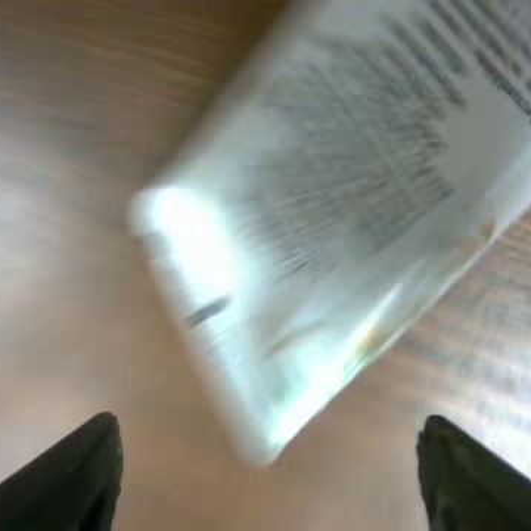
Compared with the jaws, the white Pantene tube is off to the right.
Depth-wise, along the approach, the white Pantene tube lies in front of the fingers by 1.4 inches.
